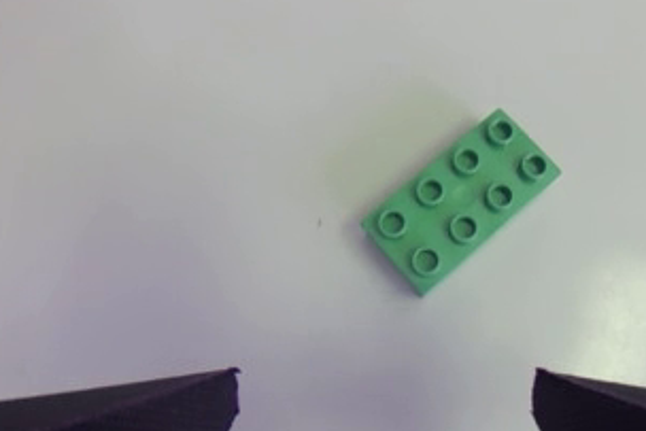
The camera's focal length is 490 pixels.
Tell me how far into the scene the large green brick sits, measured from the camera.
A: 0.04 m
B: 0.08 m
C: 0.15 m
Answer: C
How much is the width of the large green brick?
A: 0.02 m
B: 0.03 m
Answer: B
